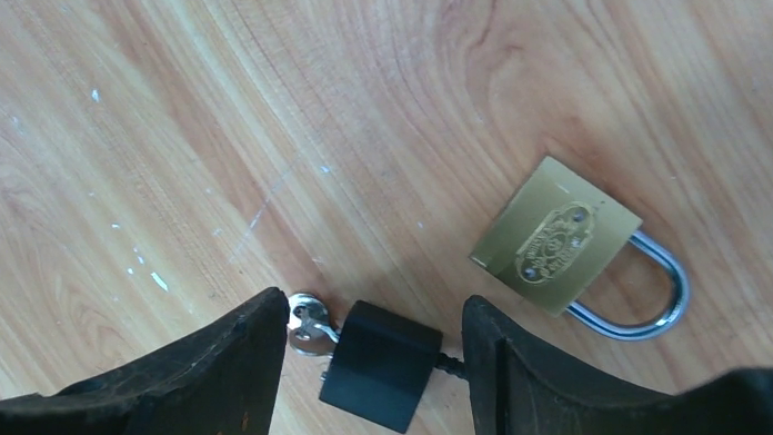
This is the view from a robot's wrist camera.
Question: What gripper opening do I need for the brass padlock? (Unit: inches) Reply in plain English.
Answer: I'd say 1.4 inches.

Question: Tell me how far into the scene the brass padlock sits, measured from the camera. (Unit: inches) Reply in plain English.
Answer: It's about 5.4 inches away.

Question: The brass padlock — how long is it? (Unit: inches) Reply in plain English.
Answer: Probably 2.3 inches.

